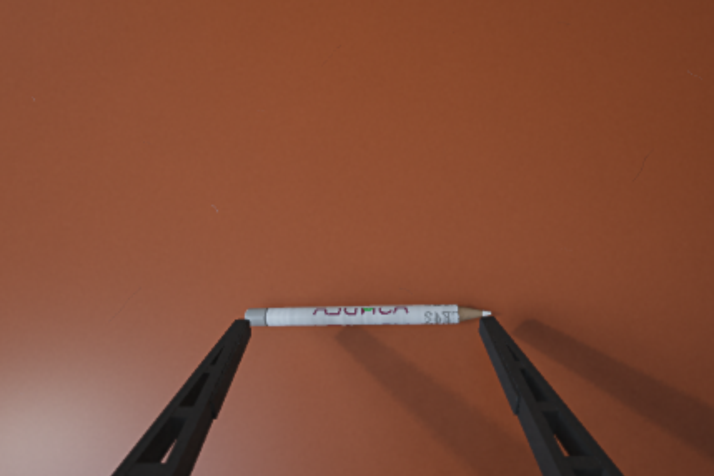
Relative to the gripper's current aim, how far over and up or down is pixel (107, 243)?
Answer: left 141 millimeters, up 4 millimeters
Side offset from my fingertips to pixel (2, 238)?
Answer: left 210 millimeters
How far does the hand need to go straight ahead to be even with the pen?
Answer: 15 millimeters
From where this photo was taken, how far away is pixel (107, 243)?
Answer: 225 millimeters
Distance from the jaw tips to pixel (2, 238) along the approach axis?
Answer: 86 millimeters
